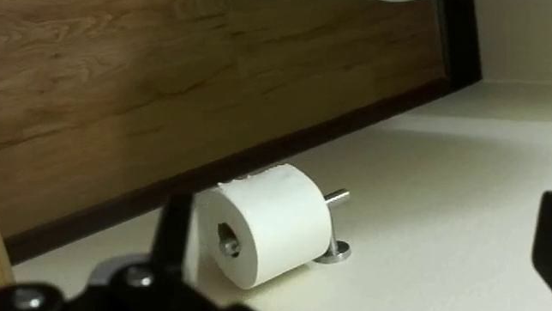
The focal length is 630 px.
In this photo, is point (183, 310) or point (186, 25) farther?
point (186, 25)

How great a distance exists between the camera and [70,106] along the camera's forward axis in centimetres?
105.3

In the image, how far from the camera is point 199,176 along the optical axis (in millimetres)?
1206

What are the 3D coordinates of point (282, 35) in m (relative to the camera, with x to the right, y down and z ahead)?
(0.013, -0.251, 1.318)

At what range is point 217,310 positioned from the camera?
0.320 ft

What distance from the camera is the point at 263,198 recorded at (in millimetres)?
694

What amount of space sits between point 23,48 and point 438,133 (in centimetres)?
77.2

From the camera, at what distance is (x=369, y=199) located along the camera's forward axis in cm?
96.1

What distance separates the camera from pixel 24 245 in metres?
1.013

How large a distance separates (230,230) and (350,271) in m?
0.155

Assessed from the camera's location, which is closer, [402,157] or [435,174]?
[435,174]

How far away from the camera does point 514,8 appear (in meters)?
1.449

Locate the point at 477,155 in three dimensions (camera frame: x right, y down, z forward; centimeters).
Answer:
(33.7, -0.1, 107.1)

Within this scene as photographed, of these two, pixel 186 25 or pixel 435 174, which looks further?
pixel 186 25

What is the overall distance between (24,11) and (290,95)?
1.866 feet

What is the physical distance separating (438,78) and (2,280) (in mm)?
1429

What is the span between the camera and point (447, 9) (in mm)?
1581
